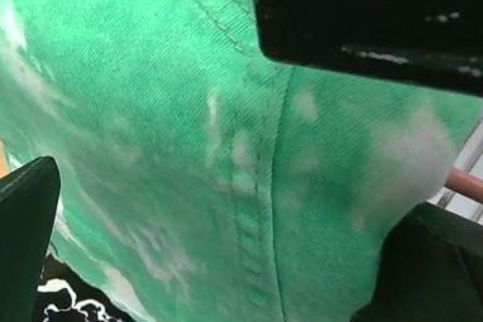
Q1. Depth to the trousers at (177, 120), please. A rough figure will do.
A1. Somewhere near 11 centimetres.

